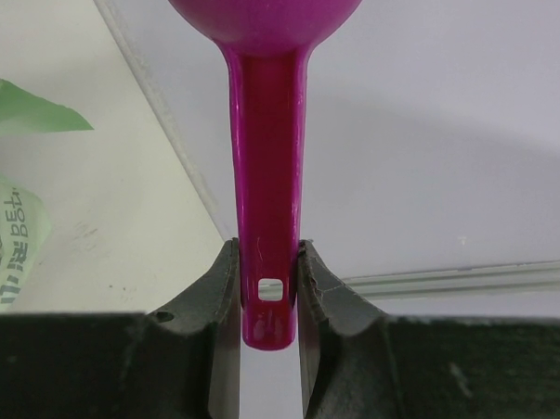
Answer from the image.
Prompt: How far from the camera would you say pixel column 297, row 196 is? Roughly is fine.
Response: about 12 cm

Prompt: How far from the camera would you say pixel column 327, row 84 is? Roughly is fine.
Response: about 52 cm

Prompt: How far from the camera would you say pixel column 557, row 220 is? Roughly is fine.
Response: about 54 cm

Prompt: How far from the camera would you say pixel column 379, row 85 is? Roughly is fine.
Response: about 50 cm

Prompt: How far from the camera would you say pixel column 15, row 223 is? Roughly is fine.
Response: about 18 cm

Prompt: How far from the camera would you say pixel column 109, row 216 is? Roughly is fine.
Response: about 51 cm

